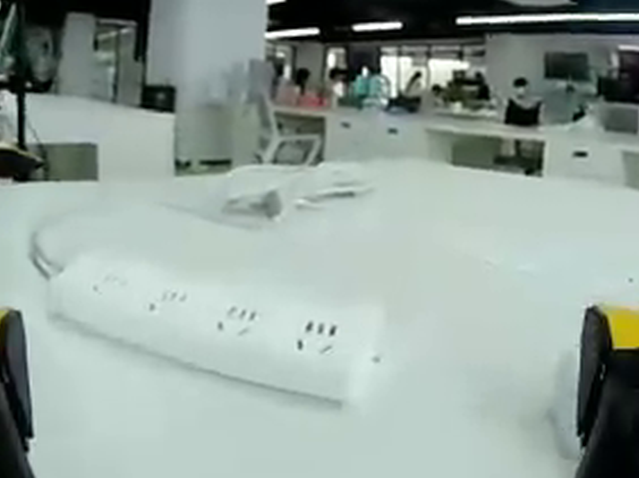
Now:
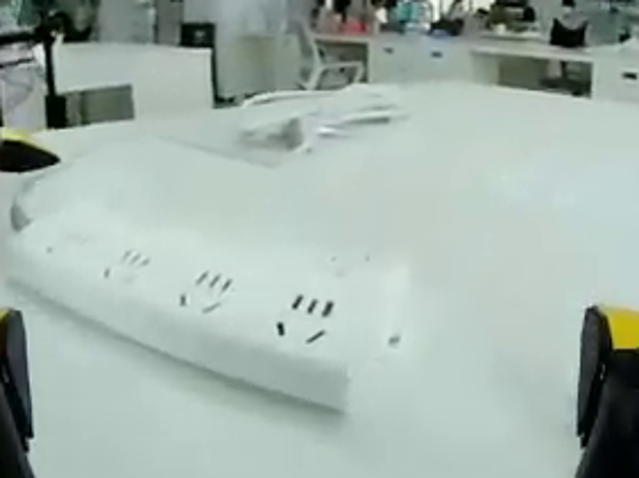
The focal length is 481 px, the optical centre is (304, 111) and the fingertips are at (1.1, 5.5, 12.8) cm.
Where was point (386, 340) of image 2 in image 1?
[369, 358]
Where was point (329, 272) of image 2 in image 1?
[319, 306]
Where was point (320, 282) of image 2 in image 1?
[311, 310]
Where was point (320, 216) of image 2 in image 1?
[304, 274]
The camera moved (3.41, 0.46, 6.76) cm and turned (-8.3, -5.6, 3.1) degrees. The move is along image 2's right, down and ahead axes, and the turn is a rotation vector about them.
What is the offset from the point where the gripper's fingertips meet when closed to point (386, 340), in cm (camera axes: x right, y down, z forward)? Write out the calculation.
Same point in image 1: (369, 358)
Lens distortion: too large to triangulate
Estimated depth ≈ 18.9 cm
Right of the camera ≈ 3.6 cm
Down from the camera ≈ 9.9 cm
From the fingertips = (right, down, depth) − fingertips = (3.6, 9.9, 18.9) − (1.1, 5.5, 12.8) = (2.5, 4.4, 6.1) cm
Between the fingers? no
